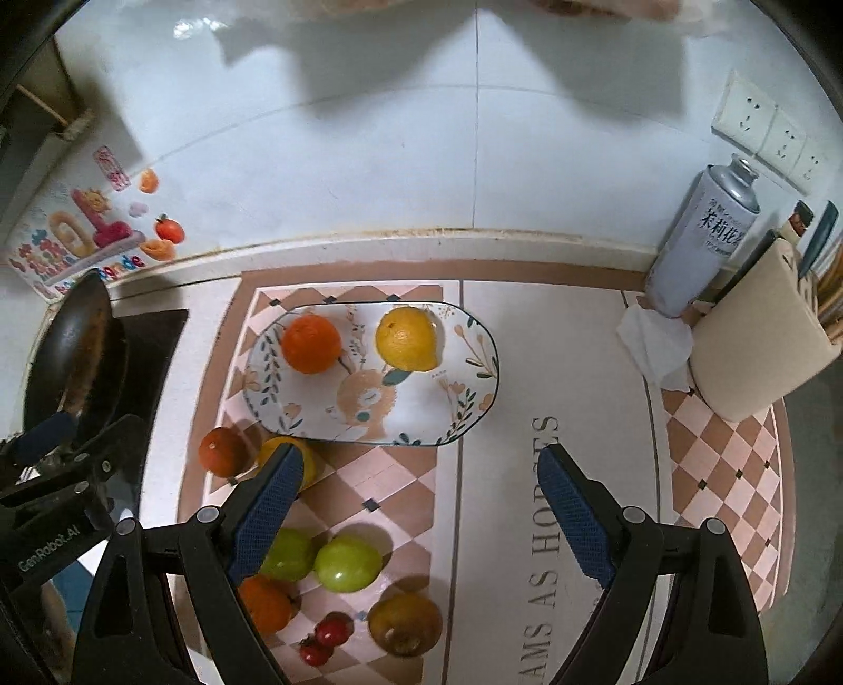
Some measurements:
Q: Centered and lined up on top of the plate at <361, 400>, would the orange at <311, 345> extend past both ends of it?
Options: no | yes
A: no
Q: Zoomed in at the bottom of this image and scrolling up, which of the orange at <311, 345> or the yellow fruit at <311, 462> comes into view first?
Options: the yellow fruit | the orange
A: the yellow fruit
Q: If you moved each item into the custom-cut foam slot meant for the other, which would refuse to go in, the plate at <361, 400> or the orange at <311, 345>?
Options: the plate | the orange
A: the plate
